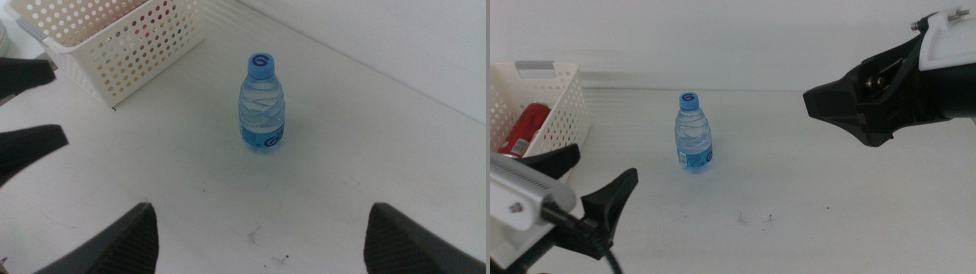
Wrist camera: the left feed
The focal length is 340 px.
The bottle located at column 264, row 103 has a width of 6 cm.
